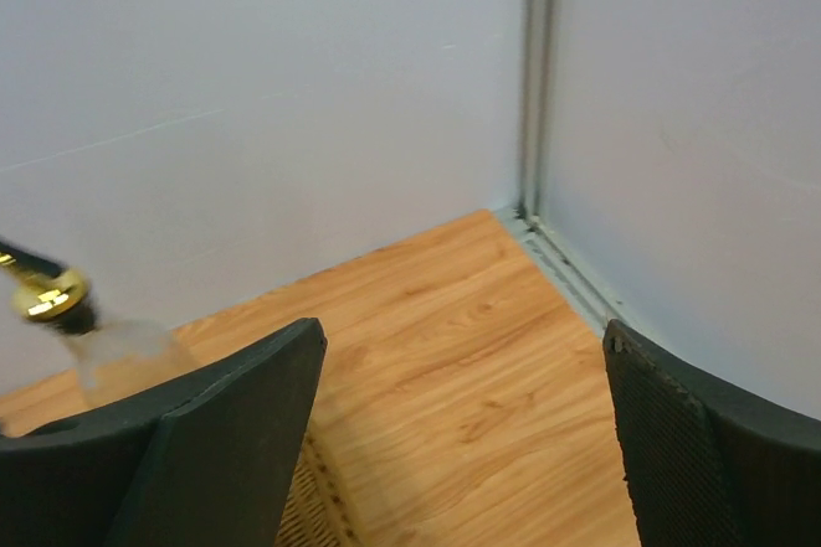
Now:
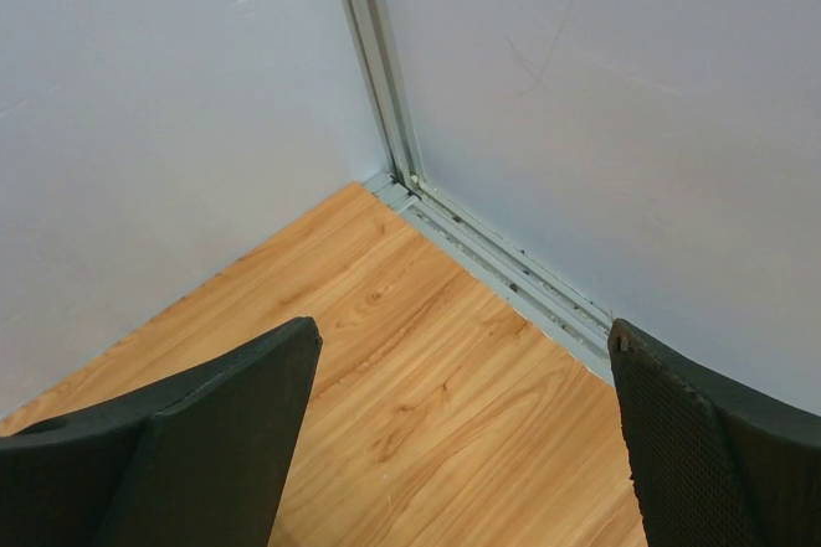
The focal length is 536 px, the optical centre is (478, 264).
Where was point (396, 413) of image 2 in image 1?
[485, 407]
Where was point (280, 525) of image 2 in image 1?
[368, 471]
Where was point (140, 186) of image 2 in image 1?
[330, 171]
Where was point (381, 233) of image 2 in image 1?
[501, 256]
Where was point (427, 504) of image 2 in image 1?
[497, 488]
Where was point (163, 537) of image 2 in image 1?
on the gripper
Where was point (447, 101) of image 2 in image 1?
[587, 157]
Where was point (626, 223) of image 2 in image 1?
[726, 292]
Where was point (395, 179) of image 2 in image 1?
[520, 215]
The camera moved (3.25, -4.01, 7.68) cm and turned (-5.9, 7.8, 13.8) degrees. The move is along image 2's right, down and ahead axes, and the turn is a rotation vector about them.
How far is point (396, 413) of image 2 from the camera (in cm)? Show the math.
In image 1: (485, 407)
Lens distortion: small
Without the rotation = (485, 407) rotated by (5.9, -7.8, -13.8) degrees = (440, 353)
Disparity in y = 353 - 413 = -60 px
Pixels from centre = 353 - 264 = 89 px
Depth = (focal length * move down - pixels from centre * move ahead) / disparity = (536 * (-4.01) - 89 * 7.68) / (-60) = (-2149.36 - 683.52) / (-60) = -2832.88 / (-60) = 47.2 cm
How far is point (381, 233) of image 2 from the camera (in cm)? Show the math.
In image 1: (501, 256)
Lens distortion: small
Without the rotation = (501, 256) rotated by (5.9, -7.8, -13.8) degrees = (419, 204)
Disparity in x = 419 - 381 = 38 px
Pixels from centre = 419 - 478 = -59 px
Depth = (focal length * move right - pixels from centre * move ahead) / disparity = (536 * 3.25 - (-59) * 7.68) / 38 = (1742 - (-453.12)) / 38 = 2195.12 / 38 = 57.8 cm
